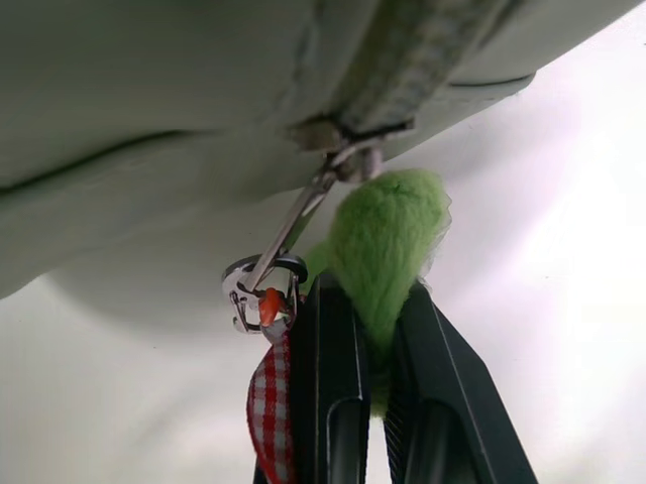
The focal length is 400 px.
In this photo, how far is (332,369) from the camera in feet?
0.197

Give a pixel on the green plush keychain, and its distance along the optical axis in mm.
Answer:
(389,242), 67 mm

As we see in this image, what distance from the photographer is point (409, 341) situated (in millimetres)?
63

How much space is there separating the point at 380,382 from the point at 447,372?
12 millimetres

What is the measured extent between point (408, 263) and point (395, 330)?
1.1 centimetres

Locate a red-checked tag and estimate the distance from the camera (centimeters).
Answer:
[271,393], 6.2 centimeters

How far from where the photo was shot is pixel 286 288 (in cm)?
9.1

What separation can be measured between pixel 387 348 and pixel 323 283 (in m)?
0.015

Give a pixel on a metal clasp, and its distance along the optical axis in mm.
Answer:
(258, 287), 96 mm

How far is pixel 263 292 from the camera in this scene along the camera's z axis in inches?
3.56

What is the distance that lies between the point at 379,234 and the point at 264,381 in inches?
1.19

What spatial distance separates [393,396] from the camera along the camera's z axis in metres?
0.066

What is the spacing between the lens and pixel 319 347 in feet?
0.203

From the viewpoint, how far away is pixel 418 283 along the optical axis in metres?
0.070

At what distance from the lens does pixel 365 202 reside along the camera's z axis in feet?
0.227

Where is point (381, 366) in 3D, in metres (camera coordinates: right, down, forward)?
(0.011, 0.021, 0.067)

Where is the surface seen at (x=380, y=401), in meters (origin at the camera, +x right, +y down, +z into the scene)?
(0.011, 0.028, 0.069)
